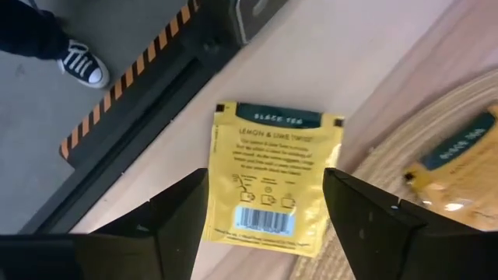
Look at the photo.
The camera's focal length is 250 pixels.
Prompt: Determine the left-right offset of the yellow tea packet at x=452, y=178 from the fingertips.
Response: right by 9.4 cm

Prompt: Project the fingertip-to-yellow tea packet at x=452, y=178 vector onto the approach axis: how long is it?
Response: around 1.6 cm

